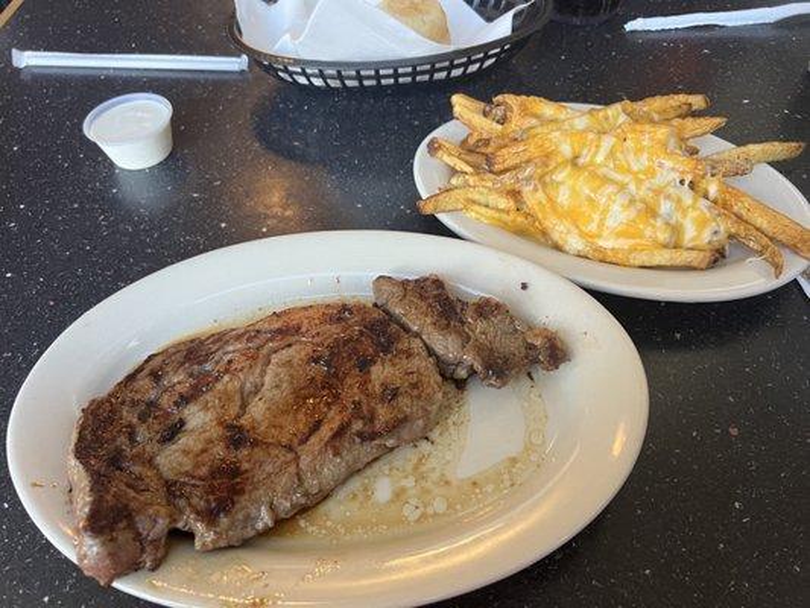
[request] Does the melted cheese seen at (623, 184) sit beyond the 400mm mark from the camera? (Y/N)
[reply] Y.
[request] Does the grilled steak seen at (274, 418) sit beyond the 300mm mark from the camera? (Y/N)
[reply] Y.
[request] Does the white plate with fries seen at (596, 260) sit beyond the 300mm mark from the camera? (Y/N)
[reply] Y.
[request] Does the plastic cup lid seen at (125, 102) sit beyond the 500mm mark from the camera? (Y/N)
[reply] Y.
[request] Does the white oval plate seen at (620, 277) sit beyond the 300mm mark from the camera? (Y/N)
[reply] Y.
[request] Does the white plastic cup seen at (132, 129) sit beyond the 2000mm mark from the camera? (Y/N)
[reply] N.
